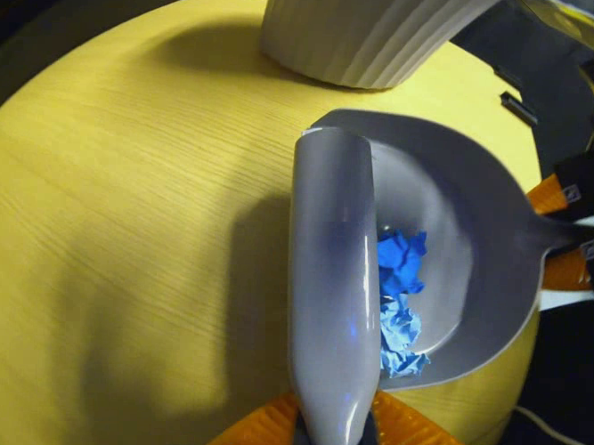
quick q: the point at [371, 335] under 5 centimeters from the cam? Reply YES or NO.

NO

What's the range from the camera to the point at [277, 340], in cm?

18.2 centimeters

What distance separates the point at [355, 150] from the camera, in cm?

12.6 centimeters

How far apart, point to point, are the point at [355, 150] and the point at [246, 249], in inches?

4.5 inches

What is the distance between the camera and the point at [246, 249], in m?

0.201 meters

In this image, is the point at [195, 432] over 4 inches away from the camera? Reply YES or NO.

YES

